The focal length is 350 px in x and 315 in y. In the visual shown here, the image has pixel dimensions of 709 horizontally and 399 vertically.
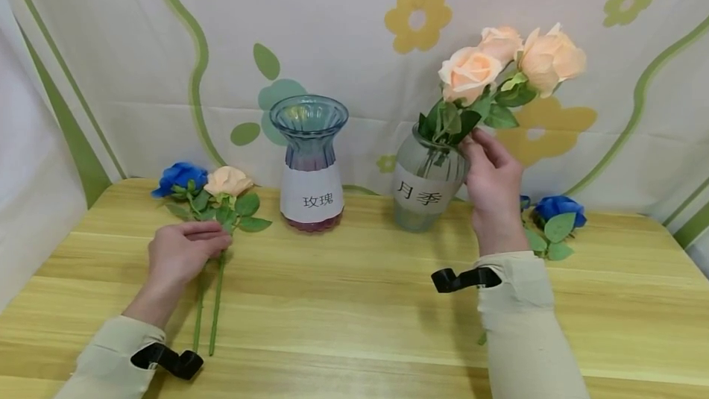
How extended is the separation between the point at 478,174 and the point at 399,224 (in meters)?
0.192

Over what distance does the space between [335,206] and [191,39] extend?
325mm

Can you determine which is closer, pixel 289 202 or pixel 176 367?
pixel 176 367

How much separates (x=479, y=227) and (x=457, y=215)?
0.695ft

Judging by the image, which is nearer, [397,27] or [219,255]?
[397,27]

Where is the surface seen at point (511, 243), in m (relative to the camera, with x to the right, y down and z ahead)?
(0.169, 0.053, 0.381)

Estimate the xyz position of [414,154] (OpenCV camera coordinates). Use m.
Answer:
(0.081, -0.068, 0.476)

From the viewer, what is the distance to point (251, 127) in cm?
56.6

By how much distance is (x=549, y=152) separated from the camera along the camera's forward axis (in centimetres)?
57.4

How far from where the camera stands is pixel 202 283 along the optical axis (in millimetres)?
480

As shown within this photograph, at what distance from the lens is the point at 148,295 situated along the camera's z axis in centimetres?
36.4

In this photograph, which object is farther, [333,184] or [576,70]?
[333,184]

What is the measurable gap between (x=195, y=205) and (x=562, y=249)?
623 mm

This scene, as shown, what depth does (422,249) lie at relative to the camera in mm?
564

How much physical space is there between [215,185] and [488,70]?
457mm

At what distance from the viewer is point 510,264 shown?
36.4cm

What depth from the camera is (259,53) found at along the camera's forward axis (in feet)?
1.569

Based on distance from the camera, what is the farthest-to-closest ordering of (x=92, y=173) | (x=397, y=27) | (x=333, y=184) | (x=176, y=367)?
1. (x=92, y=173)
2. (x=333, y=184)
3. (x=397, y=27)
4. (x=176, y=367)

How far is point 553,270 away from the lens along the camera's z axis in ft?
1.828

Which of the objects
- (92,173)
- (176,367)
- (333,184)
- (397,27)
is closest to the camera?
(176,367)

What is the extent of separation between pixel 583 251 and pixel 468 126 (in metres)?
0.354

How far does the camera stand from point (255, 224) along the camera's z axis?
1.879ft

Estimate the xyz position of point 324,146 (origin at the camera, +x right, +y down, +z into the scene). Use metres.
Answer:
(-0.040, -0.077, 0.461)
